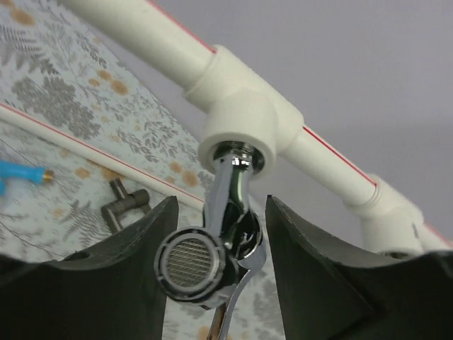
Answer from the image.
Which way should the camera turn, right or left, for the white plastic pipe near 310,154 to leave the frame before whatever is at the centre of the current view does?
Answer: left
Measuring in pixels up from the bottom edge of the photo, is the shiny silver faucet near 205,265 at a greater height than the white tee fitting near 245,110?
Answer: no
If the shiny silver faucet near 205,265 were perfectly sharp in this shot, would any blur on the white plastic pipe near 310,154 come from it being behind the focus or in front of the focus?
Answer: behind the focus
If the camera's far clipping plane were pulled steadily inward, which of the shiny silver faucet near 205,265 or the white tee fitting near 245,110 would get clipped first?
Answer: the white tee fitting
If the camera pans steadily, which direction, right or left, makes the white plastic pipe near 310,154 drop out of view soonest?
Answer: left
